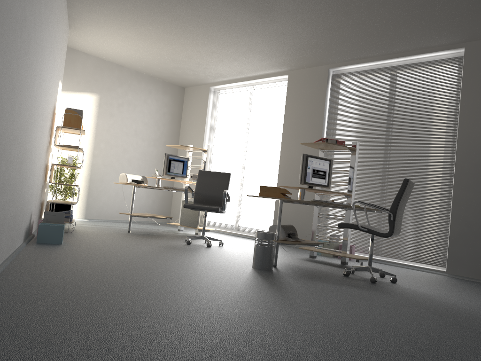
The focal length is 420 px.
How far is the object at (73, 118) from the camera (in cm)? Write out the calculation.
Endpoints: (74, 108), (71, 128)
Actual span ≈ 26.7 cm
Span in the image = √((74 − 71)² + (128 − 108)²) = 20 px
Distance = focal length × actual span / span in the image = 420 × 26.7 / 20 = 560.7 cm
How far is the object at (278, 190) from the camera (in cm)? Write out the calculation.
Endpoints: (259, 193), (292, 193)
Actual span ≈ 35.8 cm
Span in the image = 292 − 259 = 33 px
Distance = focal length × actual span / span in the image = 420 × 35.8 / 33 = 455.6 cm
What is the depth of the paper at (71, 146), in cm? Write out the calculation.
Endpoints: (62, 145), (79, 147)
Actual span ≈ 23.9 cm
Span in the image = √((79 − 62)² + (147 − 145)²) = 17 px
Distance = focal length × actual span / span in the image = 420 × 23.9 / 17 = 590.5 cm
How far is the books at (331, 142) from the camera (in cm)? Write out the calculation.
Endpoints: (314, 141), (345, 145)
Actual span ≈ 39.5 cm
Span in the image = √((345 − 314)² + (145 − 141)²) = 31 px
Distance = focal length × actual span / span in the image = 420 × 39.5 / 31 = 535.2 cm
